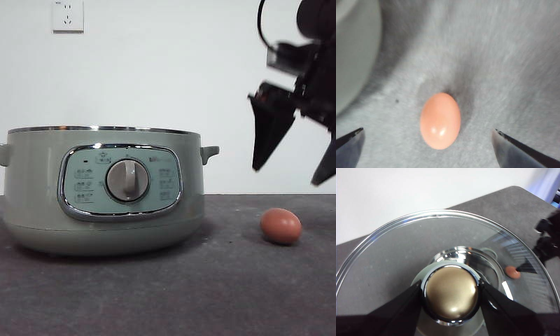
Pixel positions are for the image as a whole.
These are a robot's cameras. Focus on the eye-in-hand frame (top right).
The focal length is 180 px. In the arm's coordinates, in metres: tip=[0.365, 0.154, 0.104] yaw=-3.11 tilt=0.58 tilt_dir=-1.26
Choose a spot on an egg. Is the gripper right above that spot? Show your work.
Egg: at (440, 121)
Where the gripper would land: (440, 132)
Error right in the picture ≈ 0.000 m
Error up in the picture ≈ 0.011 m
Picture right, in the arm's axes = (cos(yaw), sin(yaw)) = (cos(-3.11), sin(-3.11)) = (-1.000, -0.032)
Picture up, in the arm's axes = (-sin(yaw), cos(yaw)) = (0.032, -1.000)
Move = error right * picture right + error up * picture up = 0.000 * (-1.000, -0.032) + 0.011 * (0.032, -1.000) = (0.000, -0.011) m
Goal = tip + move = (0.365, 0.154) + (0.000, -0.011) = (0.365, 0.143) m
Distance to move = sqrt(0.000^2 + (-0.011)^2) = 0.011 m
Lined up (within 0.02 m)? 0.011 < 0.02, so yes
